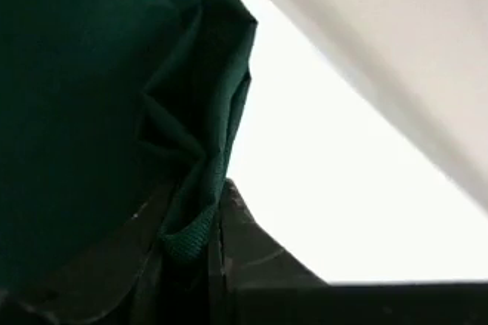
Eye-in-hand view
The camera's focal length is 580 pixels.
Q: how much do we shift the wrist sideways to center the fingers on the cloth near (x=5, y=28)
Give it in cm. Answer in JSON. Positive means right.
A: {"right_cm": -6.5}
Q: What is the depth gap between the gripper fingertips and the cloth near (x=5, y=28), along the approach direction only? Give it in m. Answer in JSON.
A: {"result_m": 0.057}
